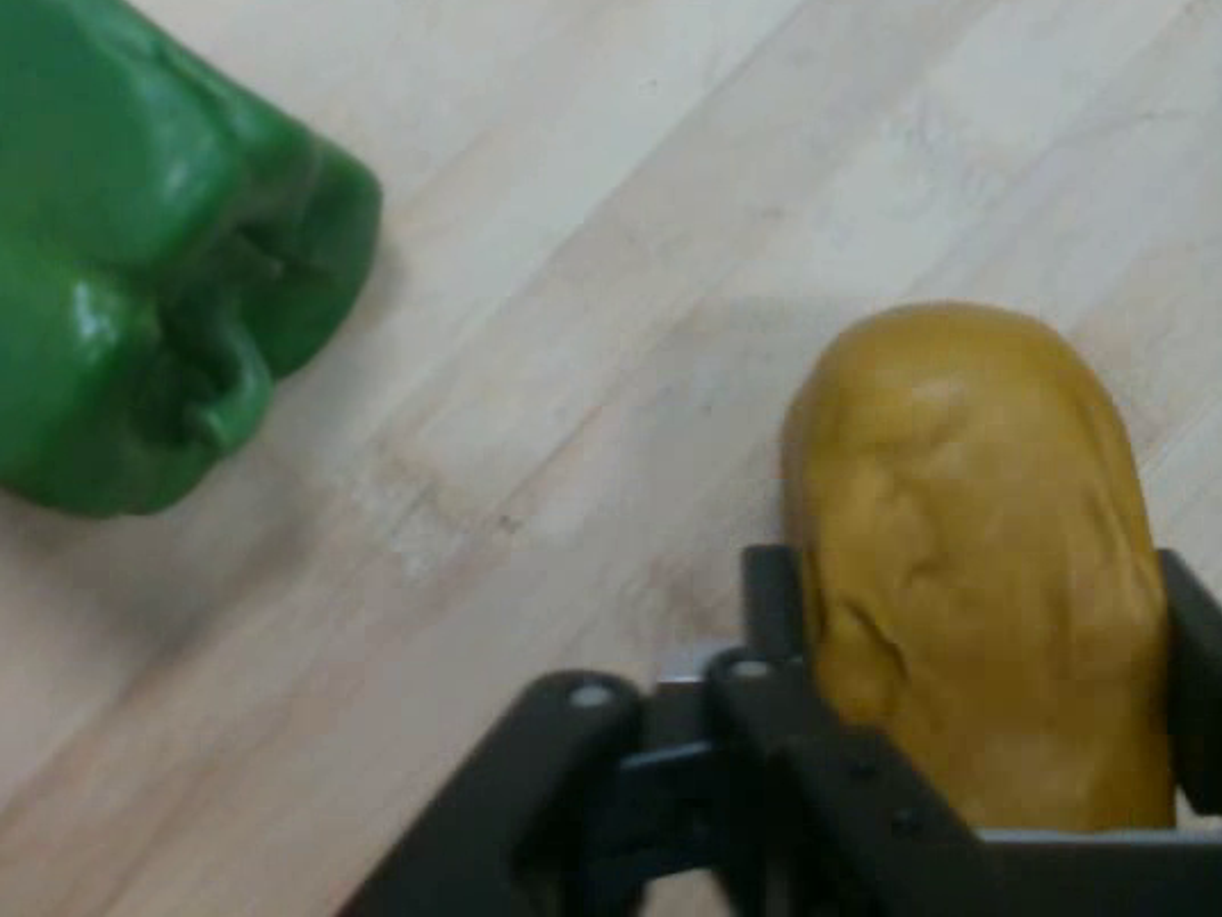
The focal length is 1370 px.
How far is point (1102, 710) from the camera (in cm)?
15.6
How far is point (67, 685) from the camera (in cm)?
23.1
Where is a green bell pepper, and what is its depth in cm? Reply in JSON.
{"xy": [137, 325], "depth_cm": 17.8}
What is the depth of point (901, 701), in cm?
15.8
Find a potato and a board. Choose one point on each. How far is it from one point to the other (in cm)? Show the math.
Potato: pixel (970, 505), depth ~ 16.5 cm
Board: pixel (682, 96), depth ~ 24.2 cm
Gap across the image ~ 7.4 cm
Depth gap = 24.2 - 16.5 = 7.7 cm
Total distance = sqrt(gap across the image**2 + depth gap**2) = sqrt(7.4**2 + 7.7**2) = 10.7 cm
